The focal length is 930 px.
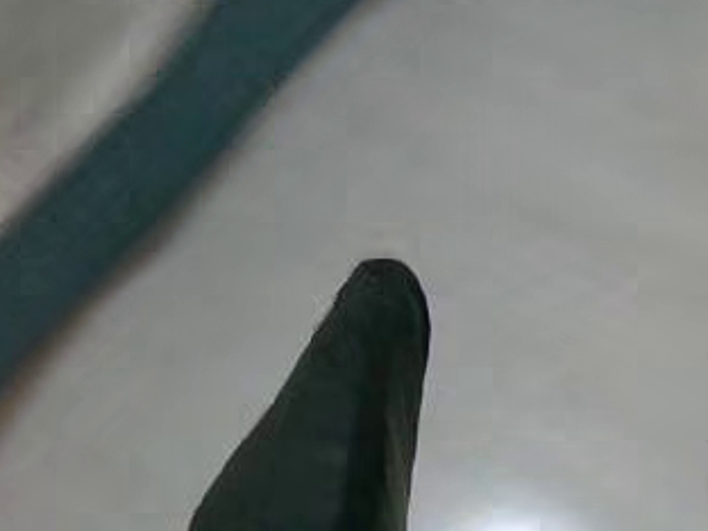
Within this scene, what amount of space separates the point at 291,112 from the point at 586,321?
1.259ft

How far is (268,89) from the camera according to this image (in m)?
0.979

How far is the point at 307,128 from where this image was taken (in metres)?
0.979

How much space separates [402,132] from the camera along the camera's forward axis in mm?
961

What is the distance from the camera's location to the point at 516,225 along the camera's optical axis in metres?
0.889

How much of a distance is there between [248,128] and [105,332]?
248mm

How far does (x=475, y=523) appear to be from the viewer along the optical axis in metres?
0.773

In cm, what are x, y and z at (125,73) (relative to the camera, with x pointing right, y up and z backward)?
(-17.8, 15.3, -75.9)

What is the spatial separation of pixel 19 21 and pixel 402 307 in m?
0.650

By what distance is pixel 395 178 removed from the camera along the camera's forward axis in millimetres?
934

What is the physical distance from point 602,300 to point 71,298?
48.5 centimetres

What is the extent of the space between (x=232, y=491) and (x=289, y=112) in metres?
0.938

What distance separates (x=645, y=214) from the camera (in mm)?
874

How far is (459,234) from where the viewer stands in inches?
35.17

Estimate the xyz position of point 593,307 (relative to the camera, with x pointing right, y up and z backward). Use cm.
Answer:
(22.0, -3.9, -84.0)

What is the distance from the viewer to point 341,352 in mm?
82

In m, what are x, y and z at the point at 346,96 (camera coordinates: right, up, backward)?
(-0.008, 0.182, -0.995)
